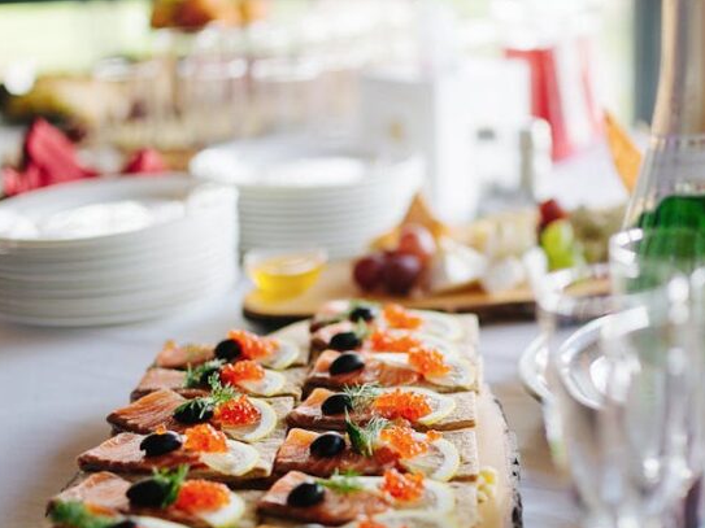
**Question:** what is distance of the champagne bottle @ (701, 78) to the camera
Report lengths in centimetres. Digits only.
**Answer:** 99.1

**Question:** Quick one: depth of the stemmed glass @ (625, 441) in centimetres? Digits only.
**Answer:** 75.3

**Question:** Camera distance of the wooden slab platter @ (348, 289) in centimetres? Digits only.
**Answer:** 131.2

